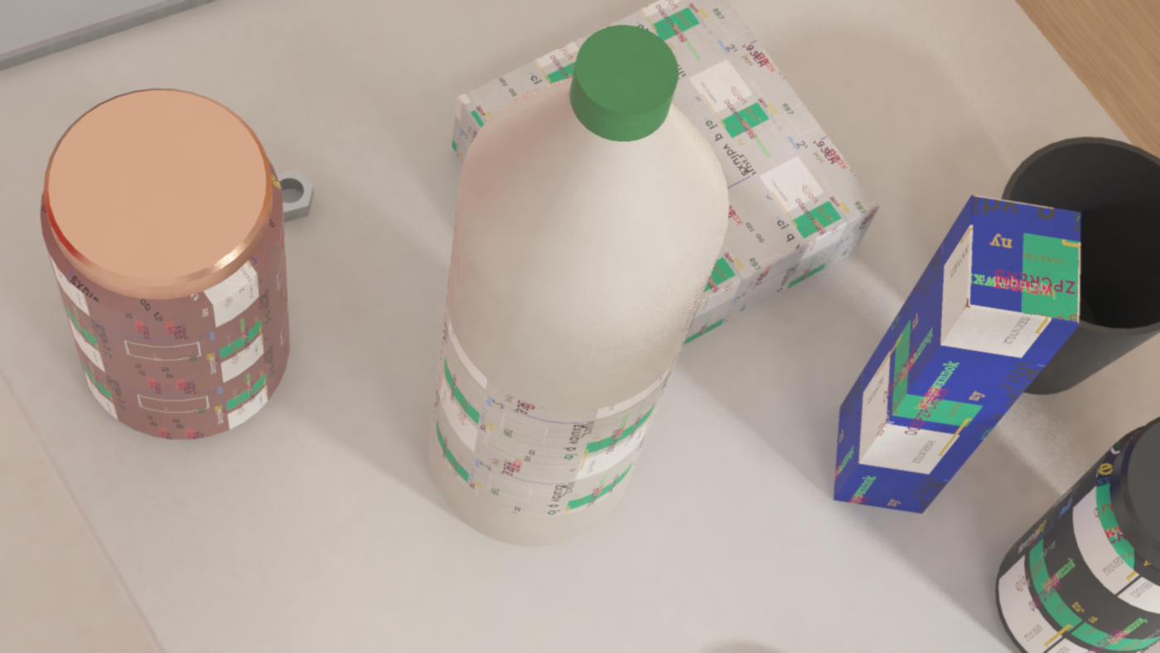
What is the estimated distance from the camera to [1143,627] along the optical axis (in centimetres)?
76.1

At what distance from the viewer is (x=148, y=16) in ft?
2.993

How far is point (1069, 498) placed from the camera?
769mm

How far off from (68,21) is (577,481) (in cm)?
33.2

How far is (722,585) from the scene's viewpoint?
0.839m

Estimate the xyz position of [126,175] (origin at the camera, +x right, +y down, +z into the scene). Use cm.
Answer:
(-16.4, -5.5, 71.8)

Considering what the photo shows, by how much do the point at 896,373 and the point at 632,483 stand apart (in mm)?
138

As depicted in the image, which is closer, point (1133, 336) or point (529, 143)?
point (529, 143)

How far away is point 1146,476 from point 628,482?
22.9cm

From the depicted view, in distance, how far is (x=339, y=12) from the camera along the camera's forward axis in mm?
933

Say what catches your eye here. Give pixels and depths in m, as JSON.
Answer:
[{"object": "bottle", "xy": [571, 291], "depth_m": 0.619}, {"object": "jar", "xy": [170, 261], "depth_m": 0.706}]

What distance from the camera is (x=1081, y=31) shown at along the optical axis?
1206mm

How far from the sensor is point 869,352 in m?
0.891

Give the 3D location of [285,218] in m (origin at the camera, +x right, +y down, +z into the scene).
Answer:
(-0.131, -0.048, 0.881)

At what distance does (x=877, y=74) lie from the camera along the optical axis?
3.124 ft

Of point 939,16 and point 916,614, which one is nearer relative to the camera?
point 916,614

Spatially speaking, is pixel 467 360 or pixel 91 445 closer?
pixel 467 360

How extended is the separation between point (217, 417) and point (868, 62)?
0.358m
